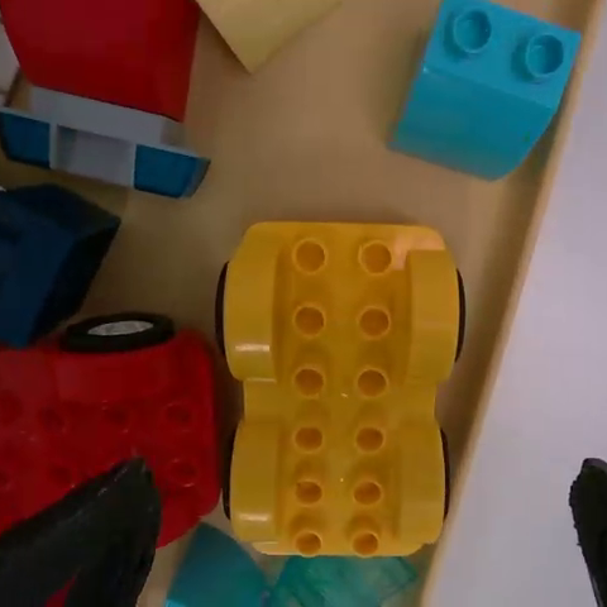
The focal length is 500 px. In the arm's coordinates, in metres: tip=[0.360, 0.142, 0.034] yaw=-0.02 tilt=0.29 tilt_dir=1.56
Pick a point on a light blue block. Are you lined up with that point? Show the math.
Light blue block: pixel (487, 82)
Going straight down, the gripper lands at: (360, 415)
Offset right in the picture ≈ 0.027 m
Offset up in the picture ≈ 0.081 m
Picture right, in the arm's axes = (cos(yaw), sin(yaw)) = (cos(-0.02), sin(-0.02)) = (1.000, -0.020)
Picture up, in the arm's axes = (-sin(yaw), cos(yaw)) = (0.020, 1.000)
Move = offset right × picture right + offset up × picture up = 0.027 × (1.000, -0.020) + 0.081 × (0.020, 1.000) = (0.029, 0.080) m
Target = tip + move = (0.360, 0.142) + (0.029, 0.080) = (0.389, 0.222) m
Distance to move = √(0.029² + 0.080²) = 0.085 m
Lined up (within 0.02 m)? 0.085 ≥ 0.02, so no
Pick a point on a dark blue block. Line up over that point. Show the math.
Dark blue block: pixel (19, 259)
Going straight down, the gripper lands at: (360, 415)
Offset right in the picture ≈ -0.076 m
Offset up in the picture ≈ 0.042 m
Picture right, in the arm's axes = (cos(yaw), sin(yaw)) = (cos(-0.02), sin(-0.02)) = (1.000, -0.020)
Picture up, in the arm's axes = (-sin(yaw), cos(yaw)) = (0.020, 1.000)
Move = offset right × picture right + offset up × picture up = -0.076 × (1.000, -0.020) + 0.042 × (0.020, 1.000) = (-0.075, 0.044) m
Target = tip + move = (0.360, 0.142) + (-0.075, 0.044) = (0.285, 0.186) m
Distance to move = √((-0.075)² + 0.044²) = 0.087 m
Lined up before the move (within 0.02 m)? 0.087 ≥ 0.02, so no
